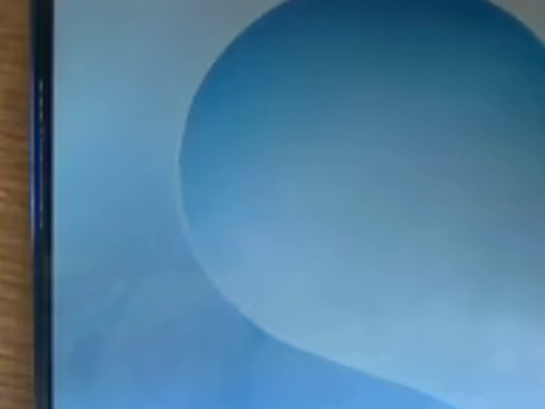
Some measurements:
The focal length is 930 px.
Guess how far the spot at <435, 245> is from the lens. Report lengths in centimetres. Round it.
10
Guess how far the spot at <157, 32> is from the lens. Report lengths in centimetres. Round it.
10
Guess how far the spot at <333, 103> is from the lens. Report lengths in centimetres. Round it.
10
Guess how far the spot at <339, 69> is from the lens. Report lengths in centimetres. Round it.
10
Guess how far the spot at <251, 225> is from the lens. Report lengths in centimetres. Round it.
10
